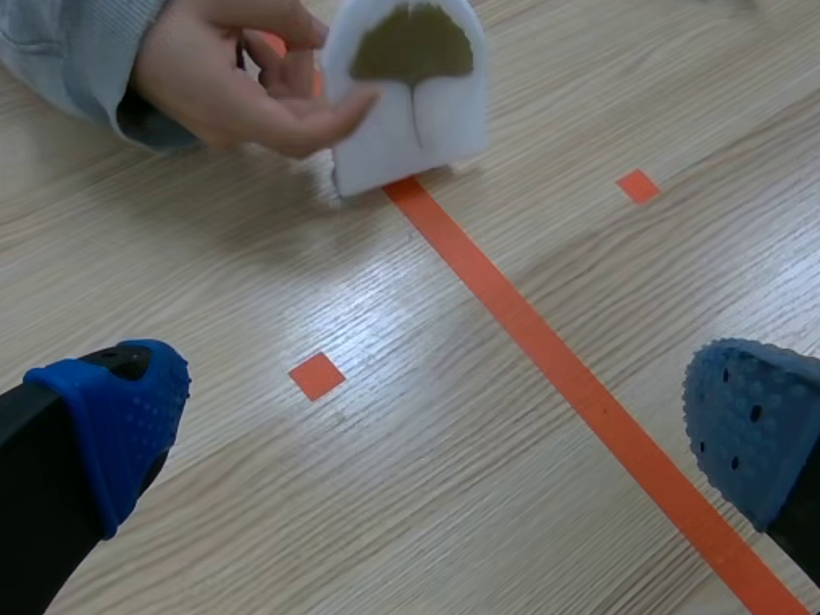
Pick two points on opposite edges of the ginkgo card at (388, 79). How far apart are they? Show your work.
Physical size ≈ 8.0 cm
Endpoints: (324, 87), (483, 68)
Size in pixels = sqrt((483 - 324)^2 + (87 - 68)^2) = 160 px
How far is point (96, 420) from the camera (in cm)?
8.5
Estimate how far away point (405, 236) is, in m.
0.338
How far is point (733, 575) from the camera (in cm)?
26.6
